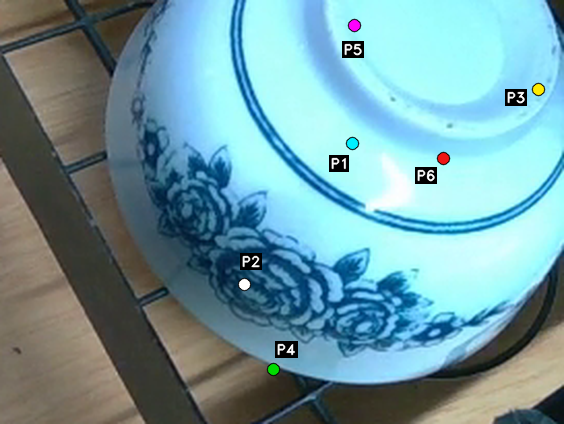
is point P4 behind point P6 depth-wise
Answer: yes
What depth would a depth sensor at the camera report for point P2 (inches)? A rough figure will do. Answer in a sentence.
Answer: The camera depth at point P2 is 6 inches.
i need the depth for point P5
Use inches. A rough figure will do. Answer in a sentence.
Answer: By my estimate, point P5 is 6 inches from the camera.
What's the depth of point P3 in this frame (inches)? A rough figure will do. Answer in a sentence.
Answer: Point P3 sits 6 inches from the camera.
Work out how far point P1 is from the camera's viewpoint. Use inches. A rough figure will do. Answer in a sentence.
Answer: Point P1 lies at roughly 6 inches from the camera.
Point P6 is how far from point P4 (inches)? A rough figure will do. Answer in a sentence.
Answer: The Euclidean distance from point P4 to point P6 measures 3 inches.
